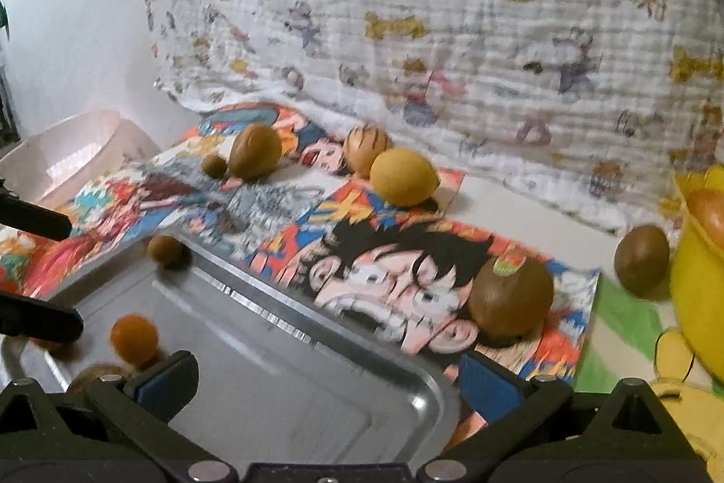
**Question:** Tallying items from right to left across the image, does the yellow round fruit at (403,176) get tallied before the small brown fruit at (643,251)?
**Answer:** no

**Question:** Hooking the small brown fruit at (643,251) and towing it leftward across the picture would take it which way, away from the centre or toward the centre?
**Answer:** toward the centre

